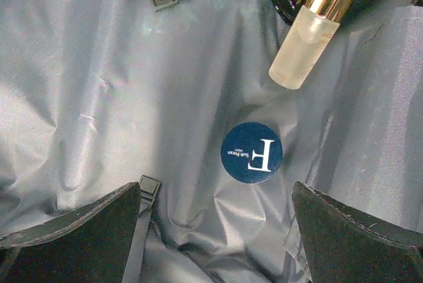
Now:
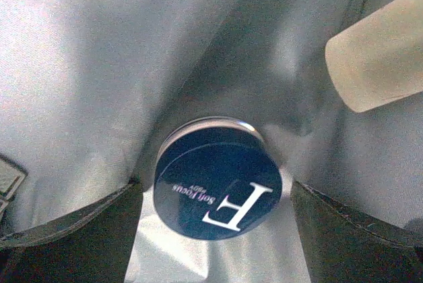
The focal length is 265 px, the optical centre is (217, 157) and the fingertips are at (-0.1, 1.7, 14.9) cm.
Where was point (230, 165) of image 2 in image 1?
[248, 134]
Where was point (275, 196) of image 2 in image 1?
[278, 144]
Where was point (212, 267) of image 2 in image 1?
[266, 210]
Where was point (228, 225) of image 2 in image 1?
[262, 168]
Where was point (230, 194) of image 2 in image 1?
[254, 148]
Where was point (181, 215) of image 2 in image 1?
[237, 168]
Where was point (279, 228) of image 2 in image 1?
[289, 174]
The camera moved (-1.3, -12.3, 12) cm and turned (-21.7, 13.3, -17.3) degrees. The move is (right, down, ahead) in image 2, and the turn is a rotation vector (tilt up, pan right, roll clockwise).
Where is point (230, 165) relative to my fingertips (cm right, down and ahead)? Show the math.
In image 1: (248, 134)
Lens distortion: small
With the camera's turn undone = (248, 134) rotated by (21.7, -13.3, 17.3) degrees = (209, 28)
Disparity in y = 28 - 165 = -137 px
Pixels from centre = 28 - 157 = -129 px
Depth = (focal length · move down - pixels from centre · move ahead) / disparity = (265 · (-12.3) - (-129) · 12) / (-137) = (-3259.5 - (-1548)) / (-137) = -1711.5 / (-137) = 12.5 cm
Right of the camera = (x - centre x) · depth / focal length = (230 - 217) · 12.5 / 265 = 0.6 cm
Down from the camera = (y - centre y) · depth / focal length = (165 - 157) · 12.5 / 265 = 0.4 cm
From the fingertips = (right, down, depth) - fingertips = (0.6, 0.4, 12.5) - (-0.1, 1.7, 14.9) = (0.7, -1.3, -2.4) cm
Between the fingers? no
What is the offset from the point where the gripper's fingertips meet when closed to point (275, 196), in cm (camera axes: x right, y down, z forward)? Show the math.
In image 1: (278, 144)
Lens distortion: small
With the camera's turn undone = (278, 144) rotated by (21.7, -13.3, 17.3) degrees = (235, 51)
Disparity in y = 51 - 196 = -145 px
Pixels from centre = 51 - 157 = -106 px
Depth = (focal length · move down - pixels from centre · move ahead) / disparity = (265 · (-12.3) - (-106) · 12) / (-145) = (-3259.5 - (-1272)) / (-145) = -1987.5 / (-145) = 13.7 cm
Right of the camera = (x - centre x) · depth / focal length = (275 - 217) · 13.7 / 265 = 3.0 cm
Down from the camera = (y - centre y) · depth / focal length = (196 - 157) · 13.7 / 265 = 2.0 cm
From the fingertips = (right, down, depth) - fingertips = (3.0, 2.0, 13.7) - (-0.1, 1.7, 14.9) = (3.1, 0.3, -1.2) cm
Between the fingers? maybe
